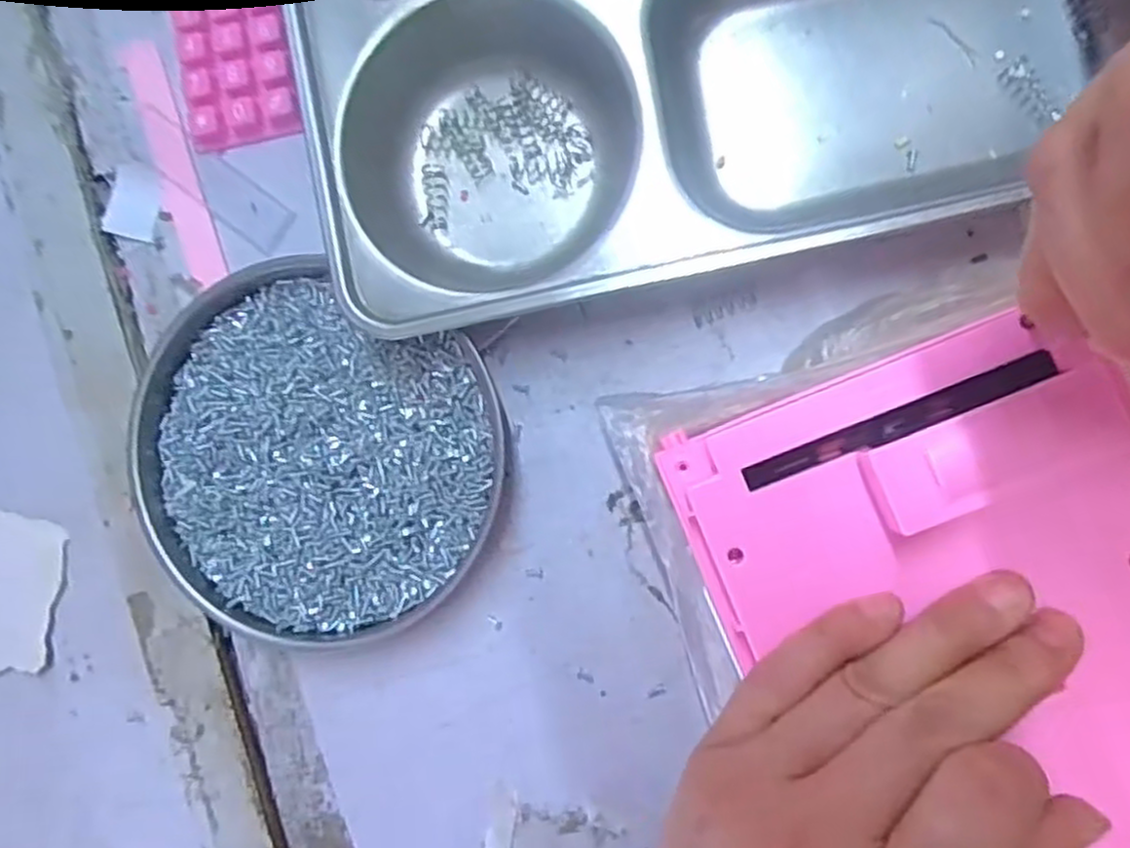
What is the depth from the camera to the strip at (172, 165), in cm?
30.5
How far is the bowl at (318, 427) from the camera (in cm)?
28.7
